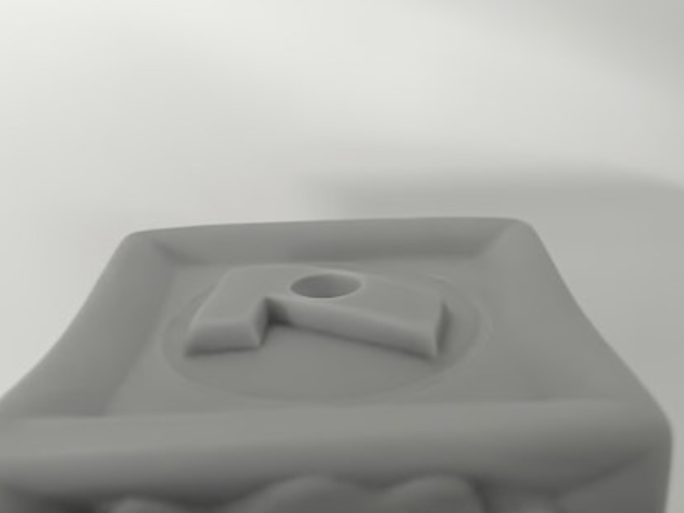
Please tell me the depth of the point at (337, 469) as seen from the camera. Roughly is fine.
About 7 cm
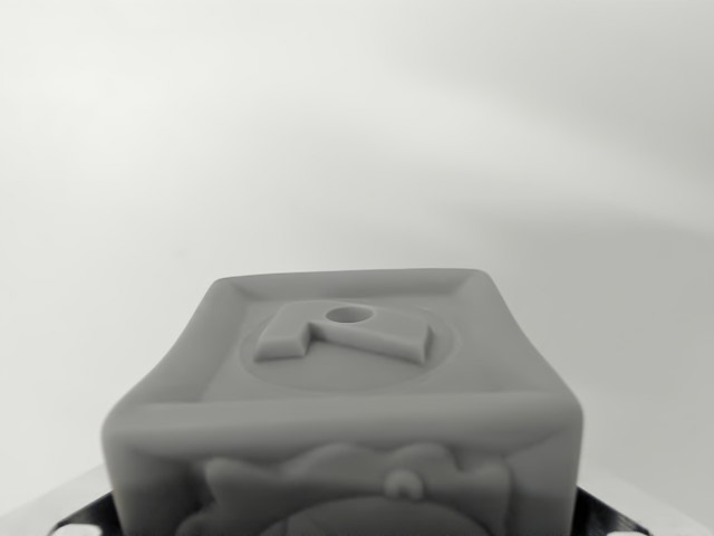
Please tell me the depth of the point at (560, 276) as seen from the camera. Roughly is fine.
About 22 cm
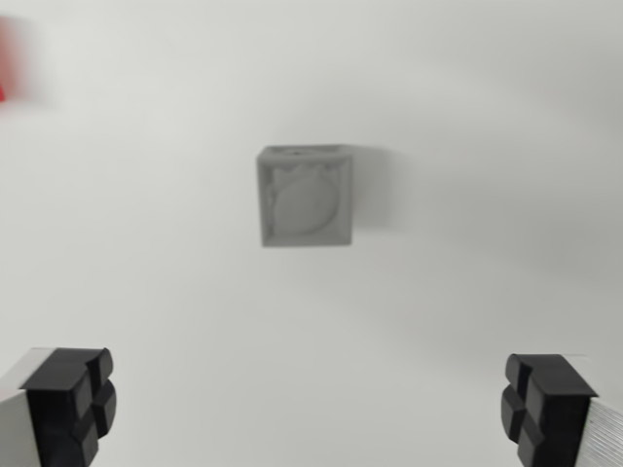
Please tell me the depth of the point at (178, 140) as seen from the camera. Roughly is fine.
About 32 cm
